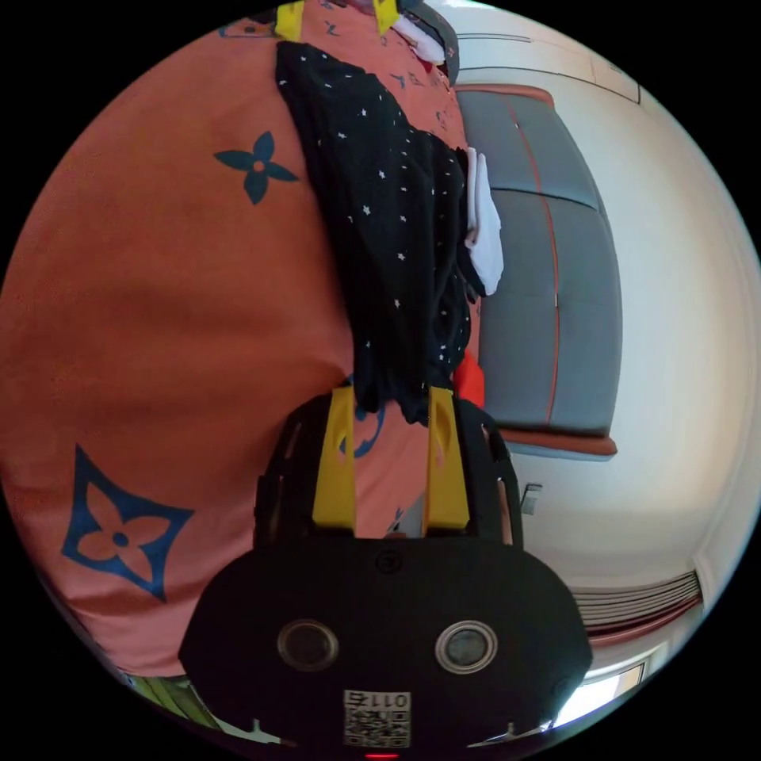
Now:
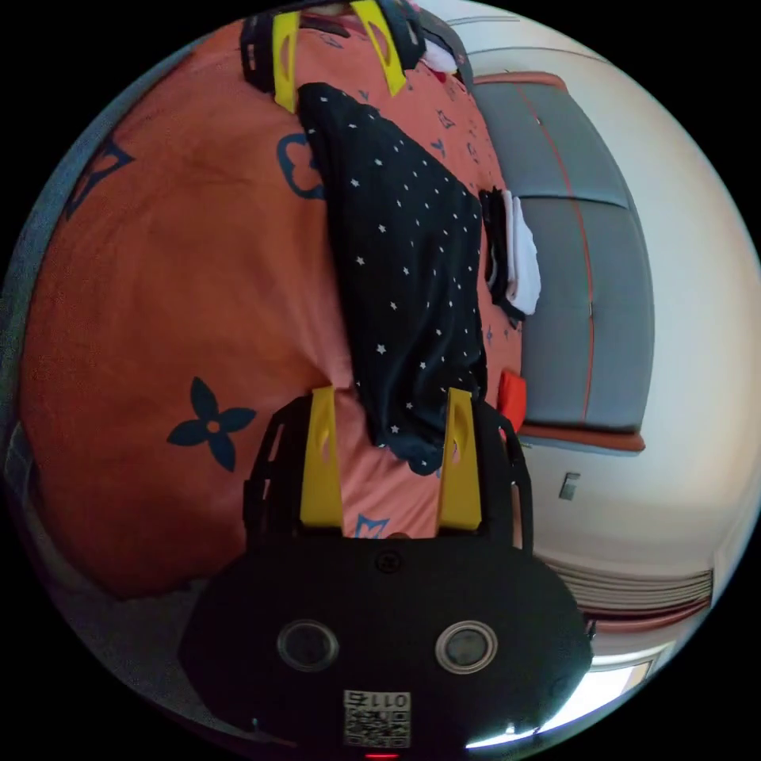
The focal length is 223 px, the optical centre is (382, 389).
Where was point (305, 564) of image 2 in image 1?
on the gripper
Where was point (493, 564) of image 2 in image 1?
on the gripper
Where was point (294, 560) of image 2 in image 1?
on the gripper
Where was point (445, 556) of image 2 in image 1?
on the gripper
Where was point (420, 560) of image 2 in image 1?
on the gripper
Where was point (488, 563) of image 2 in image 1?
on the gripper
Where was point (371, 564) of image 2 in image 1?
on the gripper
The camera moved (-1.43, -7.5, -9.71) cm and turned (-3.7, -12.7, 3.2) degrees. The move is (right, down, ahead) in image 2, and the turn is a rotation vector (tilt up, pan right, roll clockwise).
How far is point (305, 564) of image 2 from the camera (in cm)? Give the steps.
Match in image 1: it moves with the camera, so can't triangulate
Depth ≈ 4.3 cm
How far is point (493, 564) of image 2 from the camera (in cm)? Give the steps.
Match in image 1: it moves with the camera, so can't triangulate
Depth ≈ 4.2 cm
